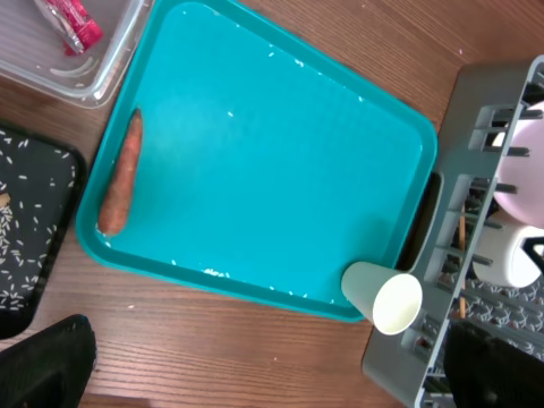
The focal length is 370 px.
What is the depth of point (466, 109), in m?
0.51
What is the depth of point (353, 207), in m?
0.50
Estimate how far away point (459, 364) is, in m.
0.09
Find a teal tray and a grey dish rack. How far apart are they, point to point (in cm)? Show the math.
Teal tray: pixel (288, 154), depth ≈ 44.7 cm
Grey dish rack: pixel (533, 316), depth ≈ 67.2 cm
Difference in the image plane ≈ 53.4 cm
Depth difference = 67.2 − 44.7 = 22.5 cm
Total distance = √(difference in the image plane² + depth difference²) = √(53.4² + 22.5²) = 57.9 cm
